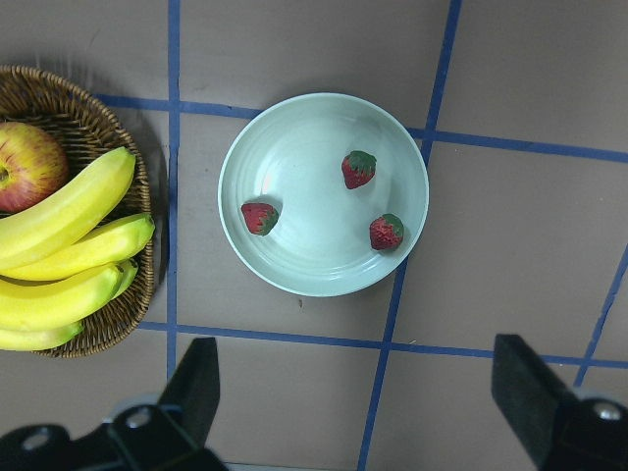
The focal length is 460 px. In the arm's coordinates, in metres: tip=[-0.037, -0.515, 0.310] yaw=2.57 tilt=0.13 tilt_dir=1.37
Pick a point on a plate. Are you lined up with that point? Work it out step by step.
Plate: at (314, 147)
Going straight down, the gripper lands at: (325, 174)
Gap right in the image ~ -0.011 m
Gap up in the image ~ 0.026 m
Image right, in the arm's axes = (cos(yaw), sin(yaw)) = (cos(2.57), sin(2.57)) = (-0.841, 0.541)
Image up, in the arm's axes = (-sin(yaw), cos(yaw)) = (-0.541, -0.841)
Move = gap right * image right + gap up * image up = -0.011 * (-0.841, 0.541) + 0.026 * (-0.541, -0.841) = (-0.005, -0.028) m
New position = tip + move = (-0.037, -0.515) + (-0.005, -0.028) = (-0.042, -0.543) m
Length of the move = sqrt((-0.005)**2 + (-0.028)**2) = 0.028 m
Lined up (within 0.02 m)? 0.028 >= 0.02, so no
